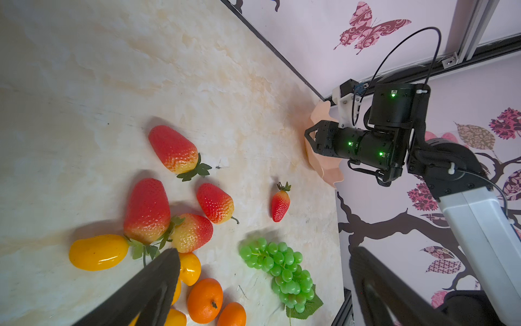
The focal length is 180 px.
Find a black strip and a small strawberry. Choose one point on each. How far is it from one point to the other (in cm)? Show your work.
Black strip: pixel (406, 75), depth: about 68.0 cm
Small strawberry: pixel (216, 201), depth: about 24.0 cm
Difference in the image plane: about 69.0 cm
Depth difference = 68.0 - 24.0 = 44.0 cm
Straight-line distance = sqrt(difference in the image plane^2 + depth difference^2) = sqrt(69.0^2 + 44.0^2) = 81.8 cm
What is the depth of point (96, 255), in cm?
14.9
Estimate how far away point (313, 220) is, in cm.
53.5
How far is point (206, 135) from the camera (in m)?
0.273
